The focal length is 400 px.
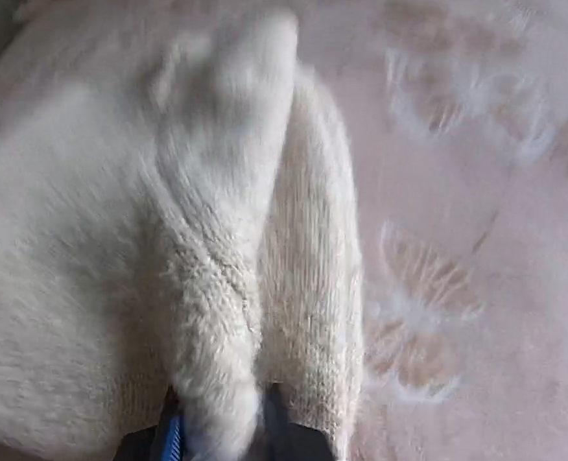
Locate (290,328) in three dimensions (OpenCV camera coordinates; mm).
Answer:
(2, 31, 128)

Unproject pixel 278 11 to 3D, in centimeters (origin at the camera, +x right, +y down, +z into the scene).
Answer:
(0.2, -20.9, 34.2)

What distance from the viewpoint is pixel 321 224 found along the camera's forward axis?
147mm

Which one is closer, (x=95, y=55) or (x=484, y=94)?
(x=484, y=94)

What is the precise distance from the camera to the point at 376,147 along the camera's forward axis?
0.707 ft

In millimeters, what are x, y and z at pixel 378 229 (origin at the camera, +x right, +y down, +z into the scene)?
(44, -2, 186)

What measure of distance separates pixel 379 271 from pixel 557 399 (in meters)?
0.096

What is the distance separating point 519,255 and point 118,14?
1.847ft

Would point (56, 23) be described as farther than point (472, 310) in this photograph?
Yes

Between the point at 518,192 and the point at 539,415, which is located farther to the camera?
the point at 518,192

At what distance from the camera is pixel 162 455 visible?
0.077 metres

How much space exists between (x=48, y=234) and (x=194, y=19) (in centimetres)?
32.2

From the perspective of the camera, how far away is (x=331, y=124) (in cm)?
18.0

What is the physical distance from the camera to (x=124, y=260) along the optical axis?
0.463ft

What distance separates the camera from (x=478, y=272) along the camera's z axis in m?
0.163

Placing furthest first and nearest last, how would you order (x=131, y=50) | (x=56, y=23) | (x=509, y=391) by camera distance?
(x=56, y=23)
(x=131, y=50)
(x=509, y=391)

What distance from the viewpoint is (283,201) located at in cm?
15.3

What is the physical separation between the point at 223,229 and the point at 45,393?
0.300 feet

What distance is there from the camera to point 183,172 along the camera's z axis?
0.144m

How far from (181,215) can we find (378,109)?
6.07 inches

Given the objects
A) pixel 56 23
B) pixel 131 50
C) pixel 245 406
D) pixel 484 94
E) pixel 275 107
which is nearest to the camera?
pixel 245 406

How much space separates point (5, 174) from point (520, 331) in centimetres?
27.8

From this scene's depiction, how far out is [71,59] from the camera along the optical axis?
1.417 ft
